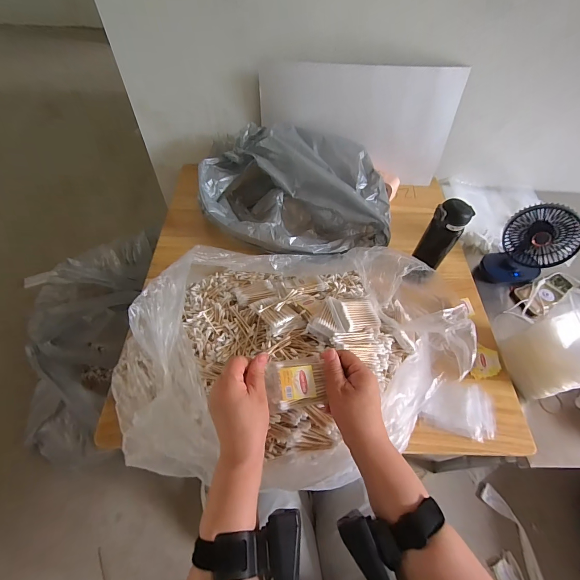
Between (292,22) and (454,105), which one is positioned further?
(454,105)

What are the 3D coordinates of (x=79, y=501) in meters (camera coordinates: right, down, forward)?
(-0.606, 0.607, 0.920)

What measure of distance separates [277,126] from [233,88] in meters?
0.165

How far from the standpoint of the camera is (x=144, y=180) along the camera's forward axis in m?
1.668

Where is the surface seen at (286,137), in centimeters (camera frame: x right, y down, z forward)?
(-0.8, -35.6, 74.5)

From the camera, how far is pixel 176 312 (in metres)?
0.446

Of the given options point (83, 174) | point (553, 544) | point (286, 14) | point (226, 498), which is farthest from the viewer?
point (83, 174)

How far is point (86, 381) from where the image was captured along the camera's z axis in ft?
3.106

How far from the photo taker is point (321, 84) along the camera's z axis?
76.5cm

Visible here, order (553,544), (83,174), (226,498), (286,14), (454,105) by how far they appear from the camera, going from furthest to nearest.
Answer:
(83,174) > (553,544) > (454,105) > (286,14) > (226,498)

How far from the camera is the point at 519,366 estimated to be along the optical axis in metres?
0.665

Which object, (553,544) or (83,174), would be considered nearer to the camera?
(553,544)

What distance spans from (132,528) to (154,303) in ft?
2.820

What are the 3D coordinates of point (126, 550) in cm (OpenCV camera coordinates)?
(-45.0, 71.4, 87.8)

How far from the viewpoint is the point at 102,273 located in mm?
1117

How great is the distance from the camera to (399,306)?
60.7 centimetres

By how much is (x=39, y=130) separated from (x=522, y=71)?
2.425m

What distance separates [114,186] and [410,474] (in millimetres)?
1779

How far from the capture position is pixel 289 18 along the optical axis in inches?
27.06

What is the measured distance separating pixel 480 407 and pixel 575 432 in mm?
287

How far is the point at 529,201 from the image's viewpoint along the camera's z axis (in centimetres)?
105.6

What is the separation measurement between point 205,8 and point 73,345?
837 mm
